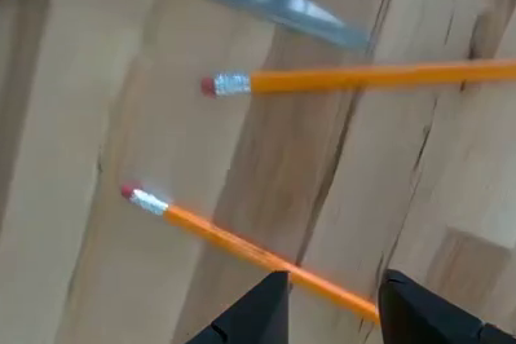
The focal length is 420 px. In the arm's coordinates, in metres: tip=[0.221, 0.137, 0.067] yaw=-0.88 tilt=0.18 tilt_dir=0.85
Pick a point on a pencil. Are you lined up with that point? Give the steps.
Pencil: pixel (228, 84)
Going straight down, the gripper lands at: (330, 229)
Error right in the image ≈ -0.043 m
Error up in the image ≈ 0.060 m
Image right, in the arm's axes = (cos(yaw), sin(yaw)) = (cos(-0.88), sin(-0.88)) = (0.637, -0.771)
Image up, in the arm's axes = (-sin(yaw), cos(yaw)) = (0.771, 0.637)
Move = error right × image right + error up × image up = -0.043 × (0.637, -0.771) + 0.060 × (0.771, 0.637) = (0.019, 0.071) m
Goal = tip + move = (0.221, 0.137) + (0.019, 0.071) = (0.240, 0.208) m
Distance to move = √(0.019² + 0.071²) = 0.073 m
Lined up (within 0.02 m)? 0.073 ≥ 0.02, so no
